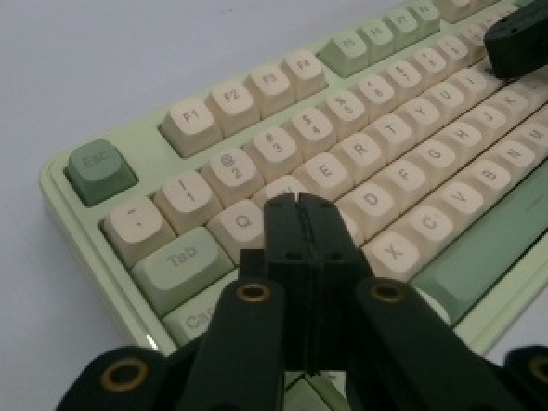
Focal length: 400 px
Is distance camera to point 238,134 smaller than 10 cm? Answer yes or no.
no
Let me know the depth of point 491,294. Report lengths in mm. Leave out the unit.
135
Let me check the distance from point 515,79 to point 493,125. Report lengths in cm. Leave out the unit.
4.5
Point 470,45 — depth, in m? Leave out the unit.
0.205
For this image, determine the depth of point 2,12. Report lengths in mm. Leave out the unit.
242
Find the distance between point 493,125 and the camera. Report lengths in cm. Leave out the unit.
17.5
